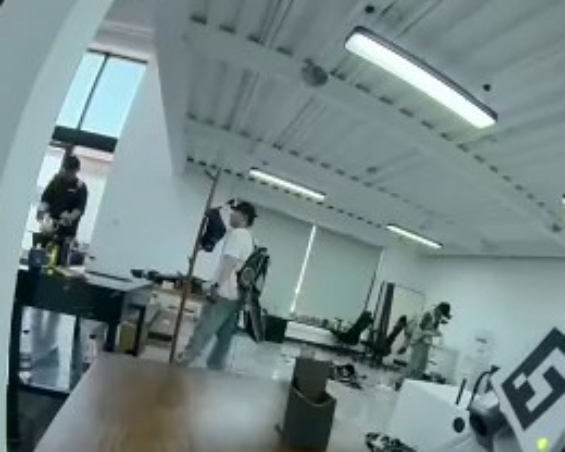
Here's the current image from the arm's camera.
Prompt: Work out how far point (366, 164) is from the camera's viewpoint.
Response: 417.5 centimetres

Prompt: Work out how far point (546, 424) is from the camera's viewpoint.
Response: 10.9 centimetres

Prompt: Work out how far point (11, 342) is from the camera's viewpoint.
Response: 110.7 centimetres

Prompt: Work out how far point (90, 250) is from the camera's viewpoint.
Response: 522.5 centimetres

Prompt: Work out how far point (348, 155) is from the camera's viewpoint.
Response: 411.2 centimetres

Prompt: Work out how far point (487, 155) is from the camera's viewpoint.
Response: 301.3 centimetres

